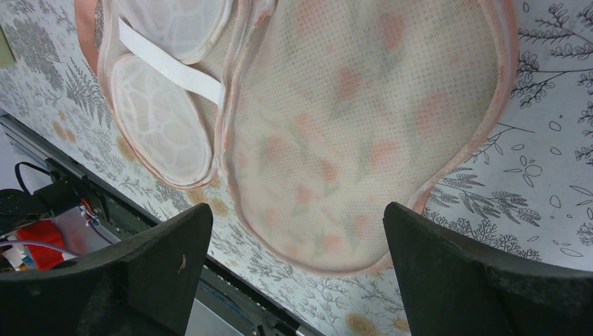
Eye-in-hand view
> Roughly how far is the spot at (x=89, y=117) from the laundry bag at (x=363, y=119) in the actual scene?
Approx. 44.5 cm
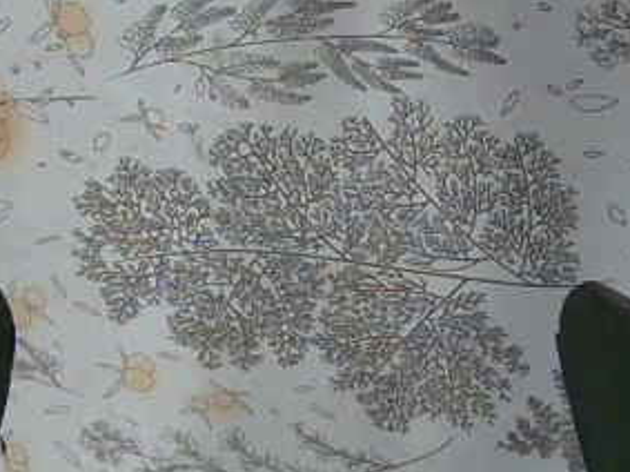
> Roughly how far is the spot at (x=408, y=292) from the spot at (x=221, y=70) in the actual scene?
Approx. 8.5 cm
